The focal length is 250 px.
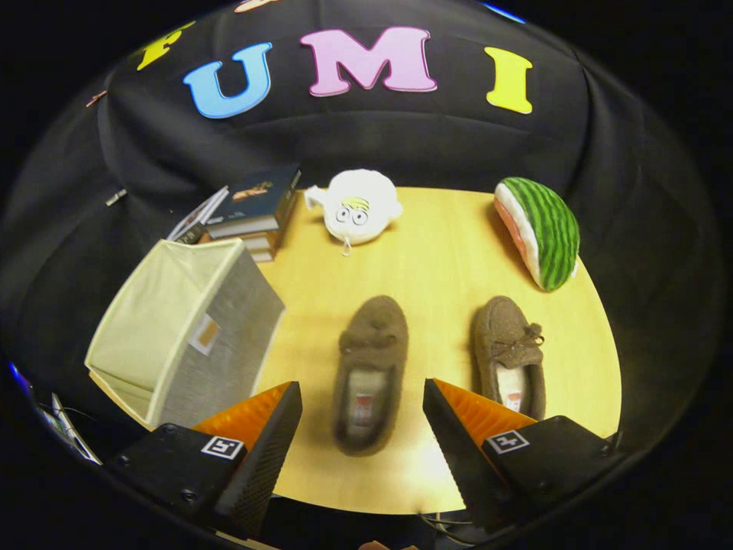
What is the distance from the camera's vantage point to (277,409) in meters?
0.101

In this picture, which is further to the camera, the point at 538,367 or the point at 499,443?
the point at 538,367

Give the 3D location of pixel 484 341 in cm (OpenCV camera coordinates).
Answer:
(14.9, 9.5, 28.0)

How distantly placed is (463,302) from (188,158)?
1.047 metres

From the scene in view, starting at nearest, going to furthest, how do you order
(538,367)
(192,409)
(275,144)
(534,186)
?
(192,409) → (538,367) → (534,186) → (275,144)

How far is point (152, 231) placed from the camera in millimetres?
837

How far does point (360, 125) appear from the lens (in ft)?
2.053

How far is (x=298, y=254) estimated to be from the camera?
524mm

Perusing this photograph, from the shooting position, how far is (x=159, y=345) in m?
0.320

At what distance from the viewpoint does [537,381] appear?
0.717 feet

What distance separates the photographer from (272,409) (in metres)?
0.101

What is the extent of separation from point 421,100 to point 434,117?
0.238ft

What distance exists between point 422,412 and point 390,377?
0.084m

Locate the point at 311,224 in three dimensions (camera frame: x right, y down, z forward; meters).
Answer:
(-0.139, -0.145, 0.609)

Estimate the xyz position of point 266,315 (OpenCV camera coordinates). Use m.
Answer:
(-0.153, 0.069, 0.356)

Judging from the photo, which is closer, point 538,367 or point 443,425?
point 443,425

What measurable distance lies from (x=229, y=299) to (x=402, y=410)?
0.870 ft

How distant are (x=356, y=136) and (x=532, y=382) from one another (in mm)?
796

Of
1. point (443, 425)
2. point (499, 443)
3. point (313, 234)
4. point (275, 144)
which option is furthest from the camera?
point (275, 144)

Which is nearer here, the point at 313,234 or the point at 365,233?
the point at 365,233

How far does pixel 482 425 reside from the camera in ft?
0.267

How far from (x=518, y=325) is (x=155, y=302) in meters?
0.558

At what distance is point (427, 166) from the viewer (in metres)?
0.726
